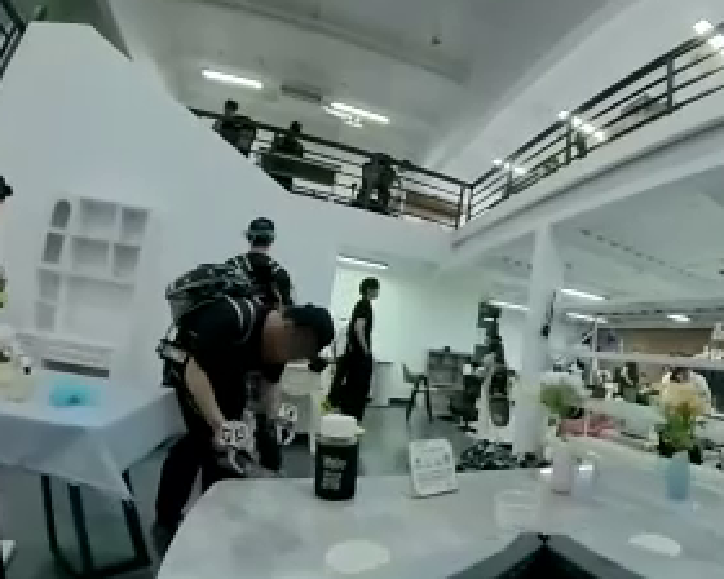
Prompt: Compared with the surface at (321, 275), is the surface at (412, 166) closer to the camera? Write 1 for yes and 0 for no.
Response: 0

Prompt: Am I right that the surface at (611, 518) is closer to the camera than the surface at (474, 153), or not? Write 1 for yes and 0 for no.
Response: 1

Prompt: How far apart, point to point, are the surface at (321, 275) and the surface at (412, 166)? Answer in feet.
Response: ~8.5 ft.

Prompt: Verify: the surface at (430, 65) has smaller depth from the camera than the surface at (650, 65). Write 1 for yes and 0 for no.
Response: 0

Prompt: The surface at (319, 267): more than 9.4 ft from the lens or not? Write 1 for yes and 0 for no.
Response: 1

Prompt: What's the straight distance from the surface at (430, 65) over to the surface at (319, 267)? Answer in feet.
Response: ~13.6 ft.

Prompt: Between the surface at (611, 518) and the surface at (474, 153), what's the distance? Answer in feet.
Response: ~20.4 ft.

